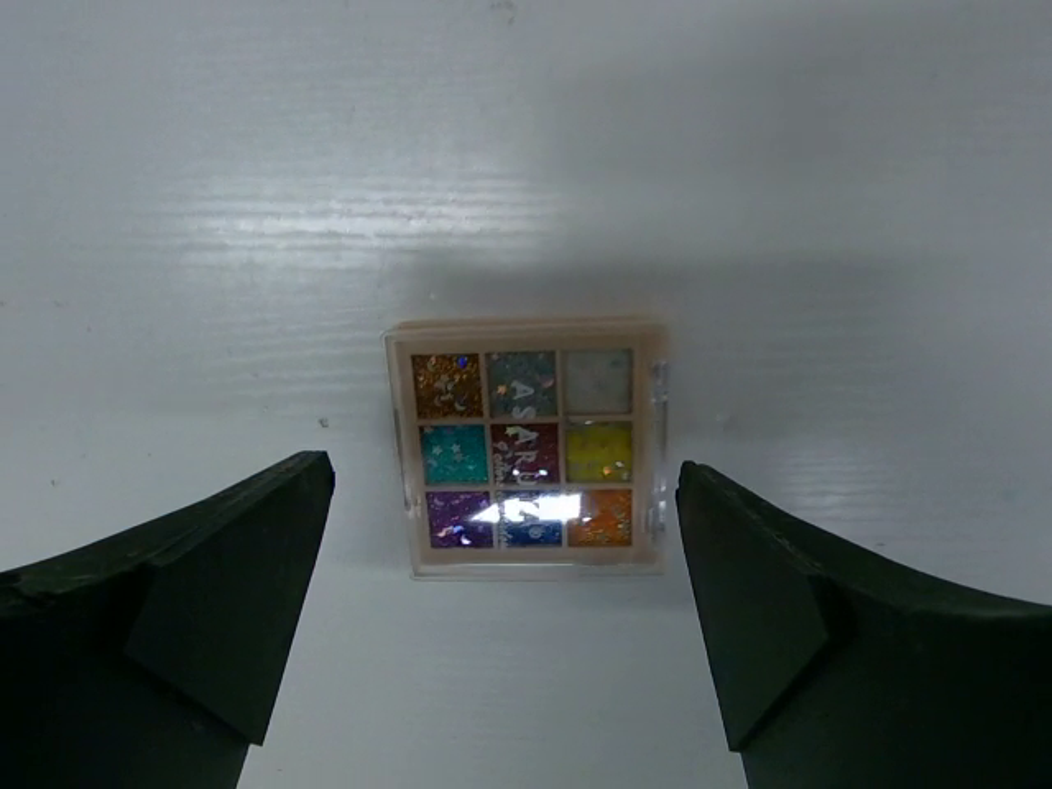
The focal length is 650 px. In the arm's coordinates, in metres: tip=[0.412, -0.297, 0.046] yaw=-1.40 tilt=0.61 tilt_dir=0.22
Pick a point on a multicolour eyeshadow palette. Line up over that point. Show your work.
Multicolour eyeshadow palette: pixel (526, 447)
Where the gripper would land: (506, 441)
Gap right in the picture ≈ 0.005 m
Gap up in the picture ≈ -0.001 m
Picture right, in the arm's axes = (cos(yaw), sin(yaw)) = (cos(-1.40), sin(-1.40)) = (0.170, -0.985)
Picture up, in the arm's axes = (-sin(yaw), cos(yaw)) = (0.985, 0.170)
Move = gap right × picture right + gap up × picture up = 0.005 × (0.170, -0.985) + (-0.001) × (0.985, 0.170) = (0.000, -0.005) m
Target = tip + move = (0.412, -0.297) + (0.000, -0.005) = (0.412, -0.302) m
Distance to move = √(0.000² + (-0.005)²) = 0.005 m
Lined up already (within 0.02 m)? 0.005 < 0.02, so yes
